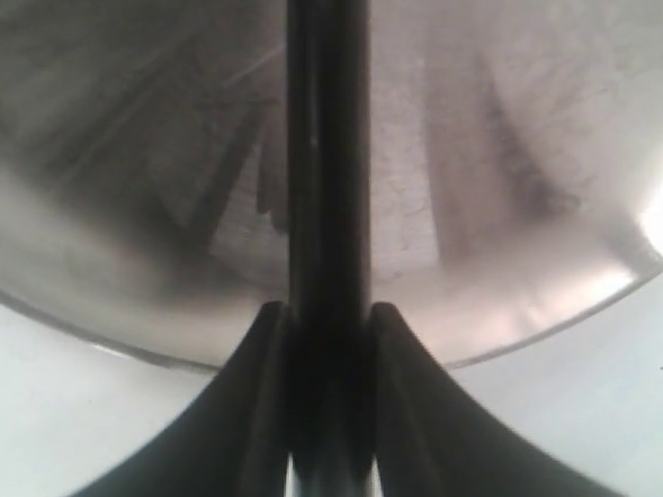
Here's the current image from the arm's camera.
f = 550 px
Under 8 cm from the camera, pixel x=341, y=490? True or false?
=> false
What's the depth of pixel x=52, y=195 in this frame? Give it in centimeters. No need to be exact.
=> 12 cm
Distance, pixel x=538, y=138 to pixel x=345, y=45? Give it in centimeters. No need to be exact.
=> 7 cm
